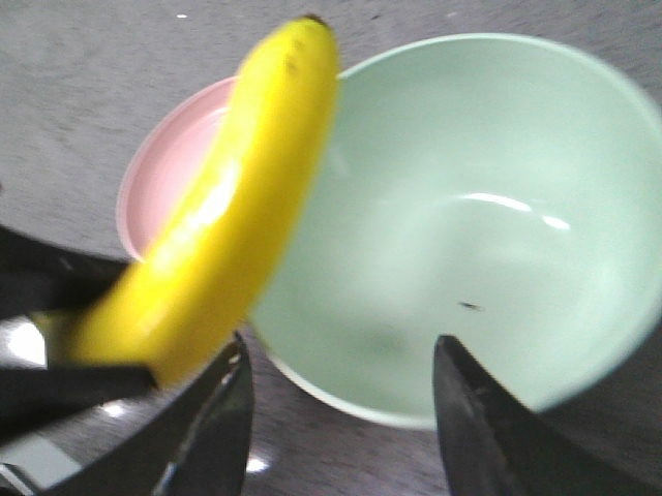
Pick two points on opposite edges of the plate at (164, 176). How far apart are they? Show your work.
True span ~ 15.7 cm
Edges: (119, 236), (214, 84)
Apparent span = sqrt((214 - 119)**2 + (236 - 84)**2) = 179 px
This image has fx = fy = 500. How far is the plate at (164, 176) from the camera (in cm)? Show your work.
Distance = focal length * true span / apparent span = 500 * 15.7 / 179 = 43.9 cm
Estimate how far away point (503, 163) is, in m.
0.285
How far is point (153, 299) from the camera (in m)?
0.170
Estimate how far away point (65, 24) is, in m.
0.755
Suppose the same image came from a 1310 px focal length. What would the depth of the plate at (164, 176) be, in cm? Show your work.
Distance = focal length * true span / apparent span = 1310 * 15.7 / 179 = 114.9 cm
